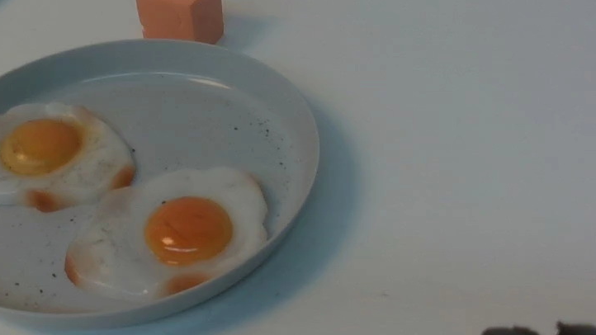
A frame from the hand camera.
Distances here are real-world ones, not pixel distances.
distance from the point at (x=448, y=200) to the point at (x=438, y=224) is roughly 17 millimeters
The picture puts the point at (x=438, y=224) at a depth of 329 millimeters.
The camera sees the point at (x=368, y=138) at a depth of 376 millimeters.
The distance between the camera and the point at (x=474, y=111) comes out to 390 millimeters.
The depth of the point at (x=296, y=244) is 323 millimeters.
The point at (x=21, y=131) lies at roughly 365 millimeters from the camera.
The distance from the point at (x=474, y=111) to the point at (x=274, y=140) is 104 millimeters.
